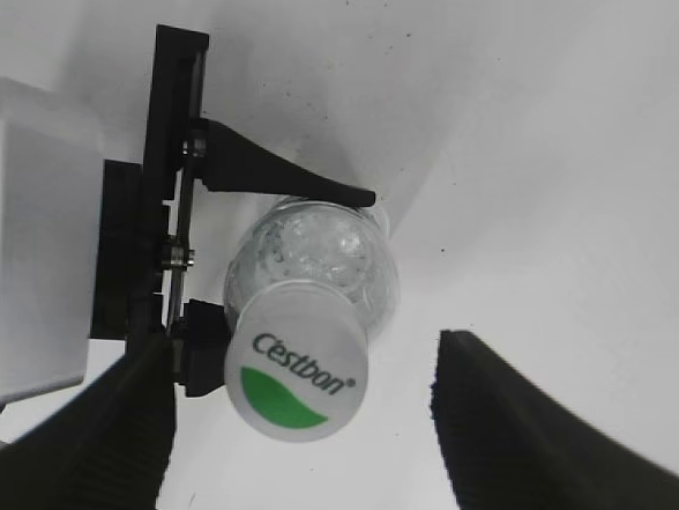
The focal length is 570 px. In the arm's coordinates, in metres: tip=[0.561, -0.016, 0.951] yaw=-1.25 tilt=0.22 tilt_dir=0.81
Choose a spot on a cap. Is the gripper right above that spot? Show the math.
Cap: pixel (296, 375)
Where the gripper would land: (306, 375)
Gap right in the image ≈ -0.002 m
Gap up in the image ≈ 0.001 m
Image right, in the arm's axes = (cos(yaw), sin(yaw)) = (cos(-1.25), sin(-1.25)) = (0.315, -0.949)
Image up, in the arm's axes = (-sin(yaw), cos(yaw)) = (0.949, 0.315)
Move = gap right · image right + gap up · image up = -0.002 · (0.315, -0.949) + 0.001 · (0.949, 0.315) = (0.000, 0.002) m
Goal = tip + move = (0.561, -0.016) + (0.000, 0.002) = (0.561, -0.014) m
Distance to move = √(0.000² + 0.002²) = 0.002 m
Lined up (within 0.02 m)? 0.002 < 0.02, so yes
